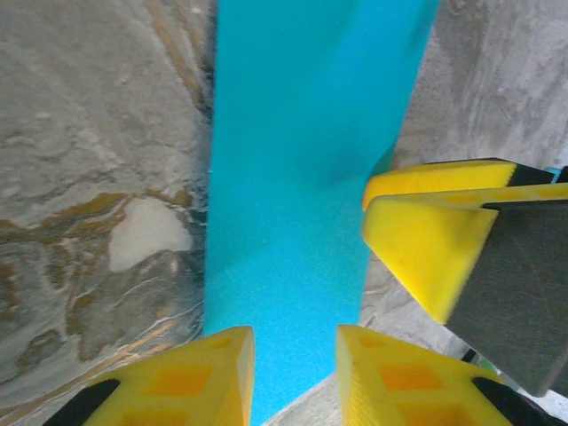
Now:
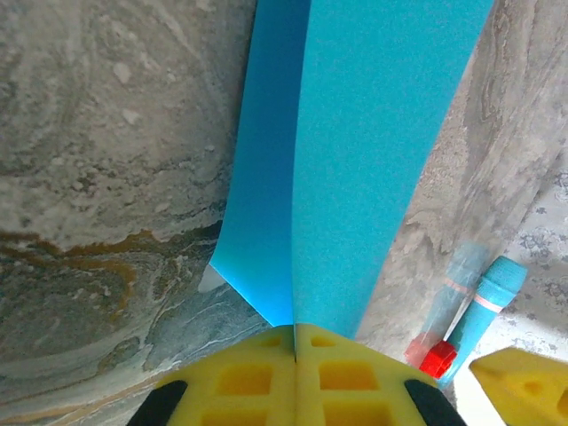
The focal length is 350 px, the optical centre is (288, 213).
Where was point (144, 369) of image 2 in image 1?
[81, 360]
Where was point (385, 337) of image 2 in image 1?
hidden
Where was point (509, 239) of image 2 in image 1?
[558, 146]
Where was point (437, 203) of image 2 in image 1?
[424, 123]
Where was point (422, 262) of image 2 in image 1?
hidden
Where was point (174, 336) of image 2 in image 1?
[104, 322]
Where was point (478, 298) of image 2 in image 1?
hidden
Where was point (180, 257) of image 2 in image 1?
[67, 240]
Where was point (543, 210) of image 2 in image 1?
out of view
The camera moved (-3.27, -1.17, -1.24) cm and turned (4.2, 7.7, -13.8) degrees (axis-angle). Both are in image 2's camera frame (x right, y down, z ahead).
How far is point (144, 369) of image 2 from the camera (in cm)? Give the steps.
Match in image 1: (81, 360)
Lens distortion: small
Without the rotation = (81, 360) rotated by (-4.2, -7.7, 13.8) degrees = (-34, 340)
Parallax in x = -34 − 144 = -178 px
Pixels from centre = -34 − 288 = -322 px
Depth = (focal length × move right − pixels from centre × move ahead) / parallax = (350 × (-3.27) − (-322) × (-1.24)) / (-178) = (-1144.5 − 399.28) / (-178) = -1543.78 / (-178) = 8.7 cm
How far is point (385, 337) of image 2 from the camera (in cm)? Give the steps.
Match in image 1: hidden, so can't triangulate
Depth by eye ≈ 24.5 cm
